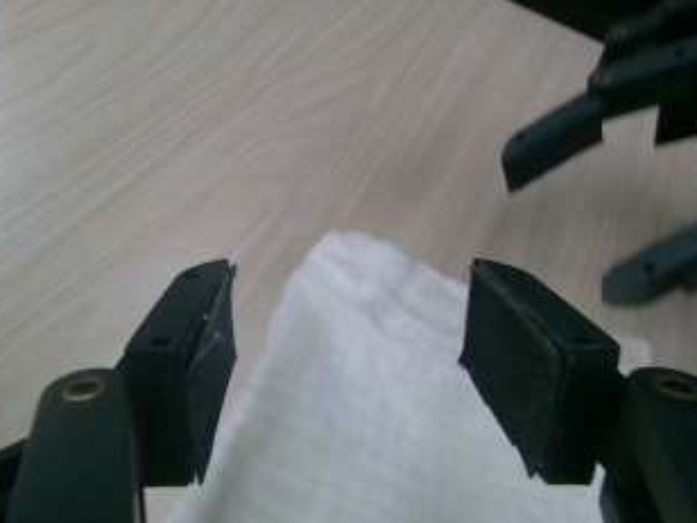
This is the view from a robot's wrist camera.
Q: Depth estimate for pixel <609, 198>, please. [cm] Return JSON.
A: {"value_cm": 29.8}
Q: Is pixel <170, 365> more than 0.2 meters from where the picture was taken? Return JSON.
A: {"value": false}
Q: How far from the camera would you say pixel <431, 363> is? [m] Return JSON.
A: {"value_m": 0.203}
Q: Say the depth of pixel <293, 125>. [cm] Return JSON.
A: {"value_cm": 26.5}
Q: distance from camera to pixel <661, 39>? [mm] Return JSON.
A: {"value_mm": 196}
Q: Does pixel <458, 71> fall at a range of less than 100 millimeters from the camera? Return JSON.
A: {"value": false}
